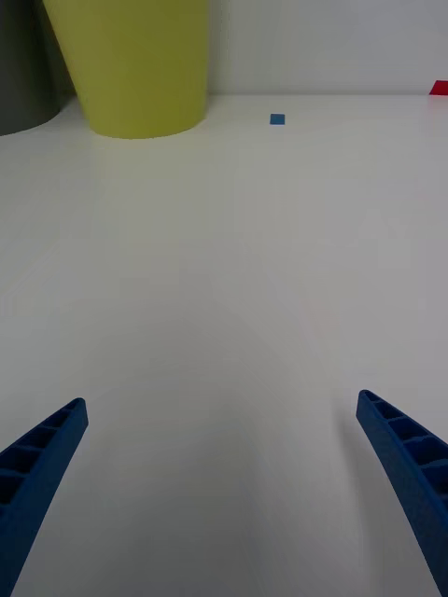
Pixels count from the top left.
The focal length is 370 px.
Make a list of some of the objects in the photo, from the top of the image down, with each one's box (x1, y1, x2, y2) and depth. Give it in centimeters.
- yellow bucket: [44, 0, 208, 138]; 38.1 cm
- small blue square: [270, 114, 286, 125]; 47.5 cm

